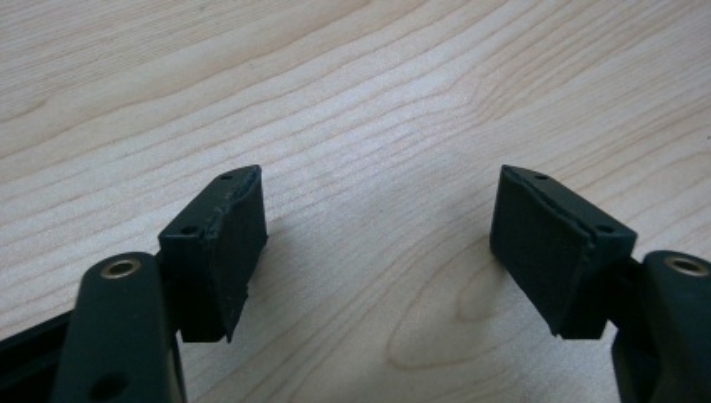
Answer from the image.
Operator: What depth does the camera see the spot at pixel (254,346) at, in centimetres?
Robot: 9.2 centimetres
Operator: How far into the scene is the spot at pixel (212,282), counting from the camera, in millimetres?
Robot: 67 millimetres
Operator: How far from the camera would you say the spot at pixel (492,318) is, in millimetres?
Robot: 96 millimetres
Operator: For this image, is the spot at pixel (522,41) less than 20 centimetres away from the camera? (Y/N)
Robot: Y
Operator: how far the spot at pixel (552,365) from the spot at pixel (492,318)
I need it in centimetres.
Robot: 1.8 centimetres
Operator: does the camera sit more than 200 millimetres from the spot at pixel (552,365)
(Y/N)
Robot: N
